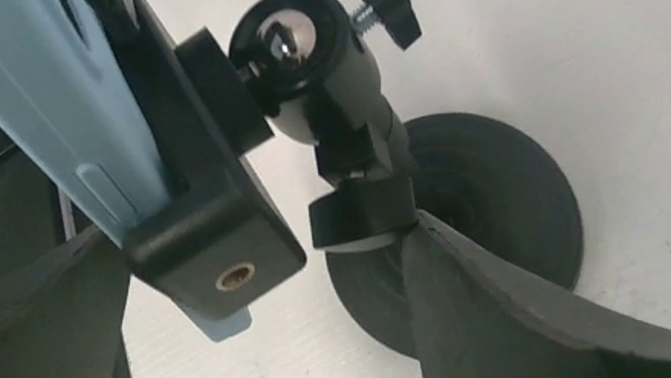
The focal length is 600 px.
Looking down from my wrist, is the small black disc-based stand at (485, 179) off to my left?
No.
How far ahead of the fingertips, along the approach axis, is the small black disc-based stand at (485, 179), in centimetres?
7.8 cm.
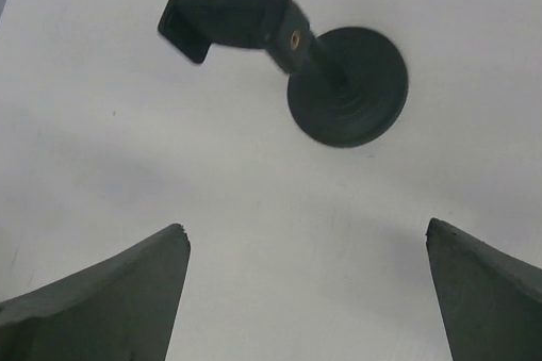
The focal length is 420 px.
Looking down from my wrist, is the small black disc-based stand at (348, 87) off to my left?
No.
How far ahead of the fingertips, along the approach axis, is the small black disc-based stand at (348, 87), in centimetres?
21.0 cm.
